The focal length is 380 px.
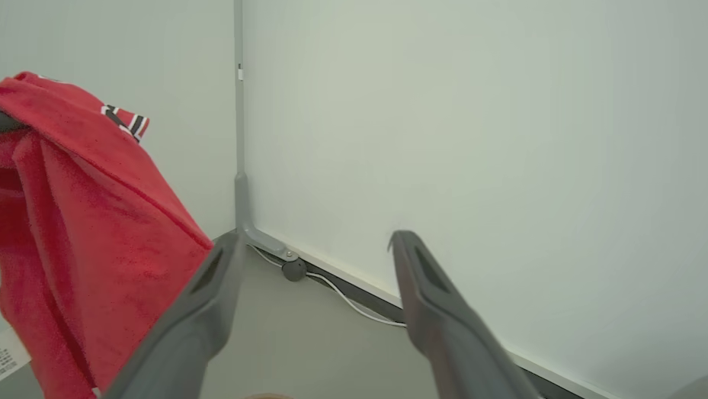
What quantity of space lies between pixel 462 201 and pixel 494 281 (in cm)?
14.5

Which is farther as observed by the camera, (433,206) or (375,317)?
(375,317)

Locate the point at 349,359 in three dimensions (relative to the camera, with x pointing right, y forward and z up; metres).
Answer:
(-0.008, 0.657, -0.281)

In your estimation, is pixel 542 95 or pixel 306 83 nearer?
pixel 542 95

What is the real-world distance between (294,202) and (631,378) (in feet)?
2.085

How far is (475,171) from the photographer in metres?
0.606

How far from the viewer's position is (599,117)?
50.9 centimetres

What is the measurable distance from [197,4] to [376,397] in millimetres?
720

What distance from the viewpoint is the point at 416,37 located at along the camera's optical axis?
0.585 m

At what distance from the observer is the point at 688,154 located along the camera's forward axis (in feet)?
1.563

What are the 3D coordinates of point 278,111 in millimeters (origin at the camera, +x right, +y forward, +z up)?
(-152, 754, 177)

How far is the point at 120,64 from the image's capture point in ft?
1.777

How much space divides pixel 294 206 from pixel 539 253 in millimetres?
464

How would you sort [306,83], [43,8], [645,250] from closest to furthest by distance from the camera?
[43,8] < [645,250] < [306,83]

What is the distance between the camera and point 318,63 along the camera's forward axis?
677 mm

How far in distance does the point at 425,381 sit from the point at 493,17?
56.1cm

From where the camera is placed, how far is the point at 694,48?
0.444m

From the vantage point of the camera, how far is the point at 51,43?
0.455 m

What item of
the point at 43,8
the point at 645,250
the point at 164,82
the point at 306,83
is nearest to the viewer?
the point at 43,8

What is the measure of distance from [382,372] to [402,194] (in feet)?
1.010

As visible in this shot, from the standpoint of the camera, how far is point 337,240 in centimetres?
78.6

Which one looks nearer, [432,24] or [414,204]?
[432,24]

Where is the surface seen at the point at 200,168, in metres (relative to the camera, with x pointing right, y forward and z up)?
(-0.309, 0.730, 0.062)
